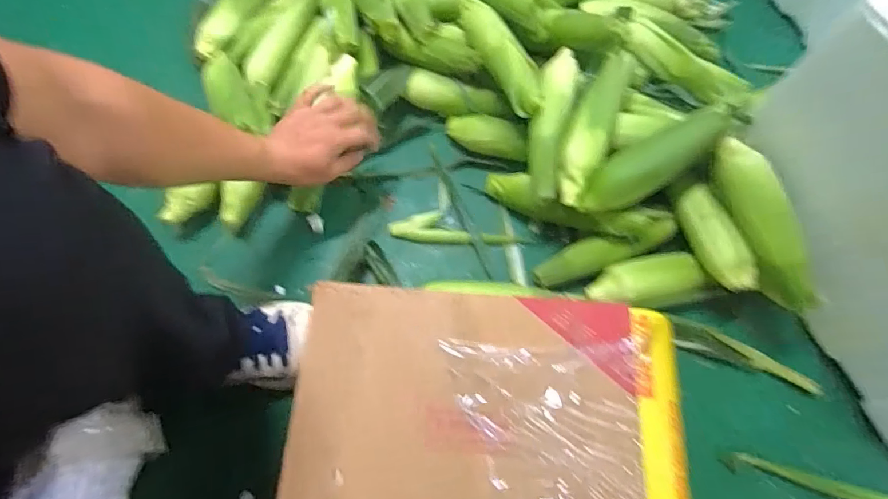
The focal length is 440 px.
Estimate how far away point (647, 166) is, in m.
0.521
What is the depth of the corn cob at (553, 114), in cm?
60.1
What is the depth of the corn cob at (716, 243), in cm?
56.3
